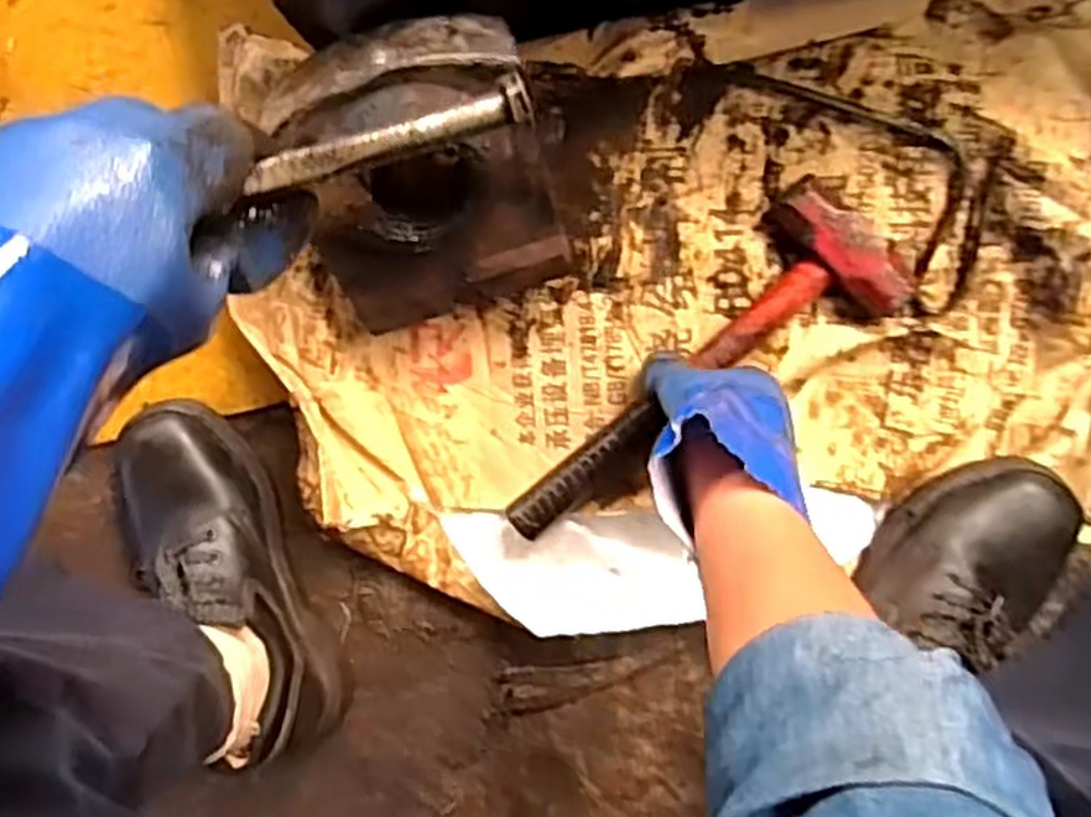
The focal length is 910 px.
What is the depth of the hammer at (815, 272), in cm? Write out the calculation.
Edges: (506, 508), (901, 261)
Actual size across the view ≈ 33.5 cm
Size in pixels = √((901 - 506)² + (508 - 261)²) = 466 px
Depth = focal length · actual size / size in pixels = 910 · 33.5 / 466 = 65.4 cm
